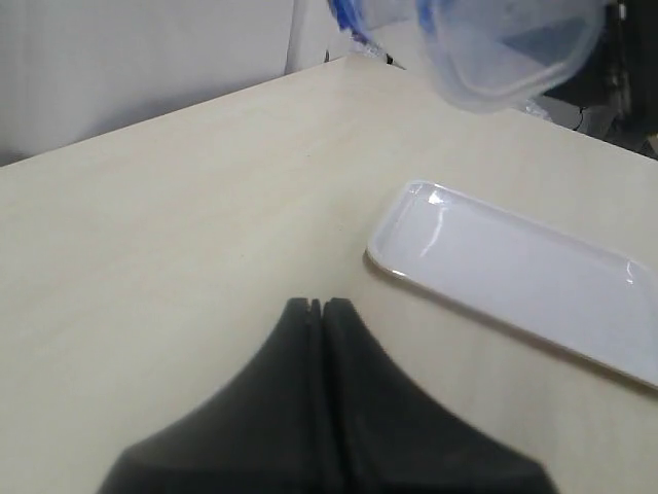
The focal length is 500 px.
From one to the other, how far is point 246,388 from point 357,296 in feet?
1.011

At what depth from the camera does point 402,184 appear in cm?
55.9

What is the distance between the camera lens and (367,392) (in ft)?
0.248

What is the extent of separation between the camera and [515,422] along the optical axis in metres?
0.314

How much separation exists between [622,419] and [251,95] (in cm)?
55.6

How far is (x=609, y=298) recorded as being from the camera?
0.454 meters

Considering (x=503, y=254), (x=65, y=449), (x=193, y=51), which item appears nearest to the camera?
(x=65, y=449)

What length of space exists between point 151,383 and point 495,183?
1.553 feet

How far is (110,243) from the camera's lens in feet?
1.221

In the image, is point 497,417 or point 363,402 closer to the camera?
point 363,402

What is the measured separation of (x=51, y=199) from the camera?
404mm

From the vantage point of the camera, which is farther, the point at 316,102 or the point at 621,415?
the point at 316,102

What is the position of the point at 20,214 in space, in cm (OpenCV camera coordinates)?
(-22.8, -0.7, 38.0)

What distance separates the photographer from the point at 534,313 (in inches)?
16.19

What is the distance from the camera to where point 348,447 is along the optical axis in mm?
60

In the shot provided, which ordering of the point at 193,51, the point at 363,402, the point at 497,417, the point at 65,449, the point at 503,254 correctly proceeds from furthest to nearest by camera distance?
the point at 193,51 > the point at 503,254 > the point at 497,417 > the point at 65,449 > the point at 363,402

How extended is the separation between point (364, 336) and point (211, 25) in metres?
0.596

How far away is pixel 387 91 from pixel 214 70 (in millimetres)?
316

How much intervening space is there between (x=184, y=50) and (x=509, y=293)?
441mm

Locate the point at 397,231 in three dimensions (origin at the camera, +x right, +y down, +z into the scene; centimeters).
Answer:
(6.5, 0.6, 47.0)

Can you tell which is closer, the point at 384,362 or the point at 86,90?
the point at 384,362

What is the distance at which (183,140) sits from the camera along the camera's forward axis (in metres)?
0.533

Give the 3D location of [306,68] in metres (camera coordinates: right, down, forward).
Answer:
(-0.035, -0.268, 0.873)
